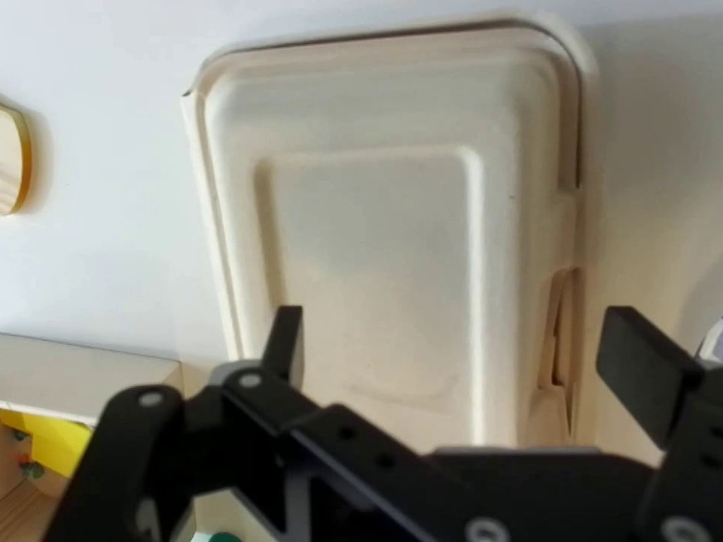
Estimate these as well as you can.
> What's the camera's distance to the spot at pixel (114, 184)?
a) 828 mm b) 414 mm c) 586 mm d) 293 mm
d) 293 mm
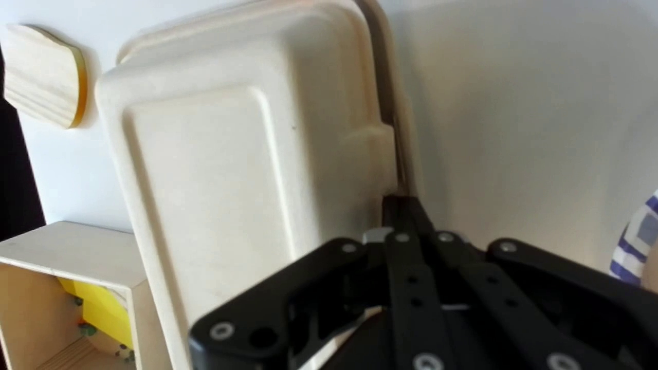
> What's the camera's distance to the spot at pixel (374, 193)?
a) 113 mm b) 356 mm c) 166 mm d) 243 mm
c) 166 mm
